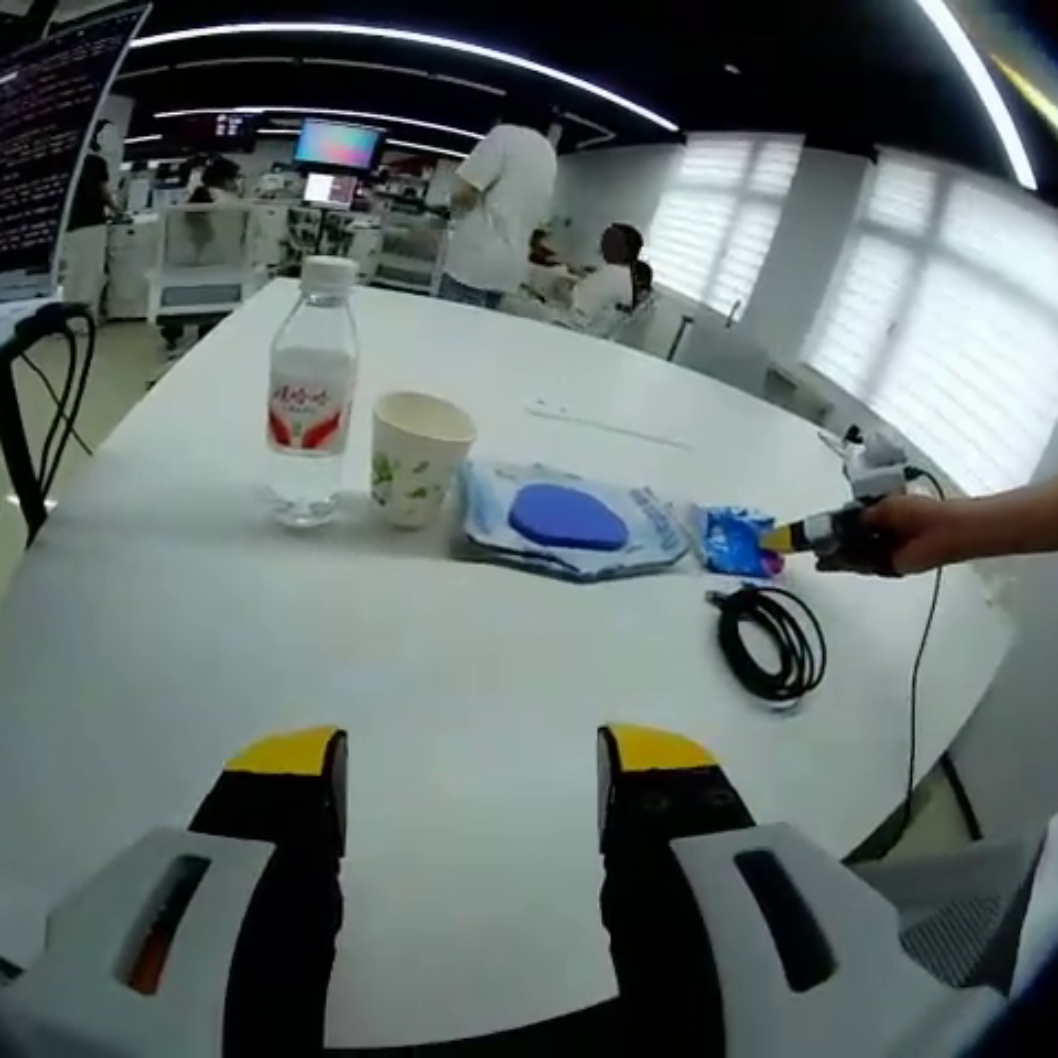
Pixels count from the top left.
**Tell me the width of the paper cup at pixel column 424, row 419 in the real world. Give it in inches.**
Measured across, the paper cup at pixel column 424, row 419 comes to 2.3 inches.

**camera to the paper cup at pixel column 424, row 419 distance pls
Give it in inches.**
Along the camera's viewing axis, the paper cup at pixel column 424, row 419 is 12.8 inches out.

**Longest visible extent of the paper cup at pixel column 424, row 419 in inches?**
The longest visible dimension of the paper cup at pixel column 424, row 419 is 3.8 inches.

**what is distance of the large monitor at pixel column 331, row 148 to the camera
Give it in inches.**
In camera coordinates, the large monitor at pixel column 331, row 148 has a depth of 89.1 inches.

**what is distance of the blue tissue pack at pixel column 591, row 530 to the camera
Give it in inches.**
From the look of it, the blue tissue pack at pixel column 591, row 530 is 15.0 inches from the camera.

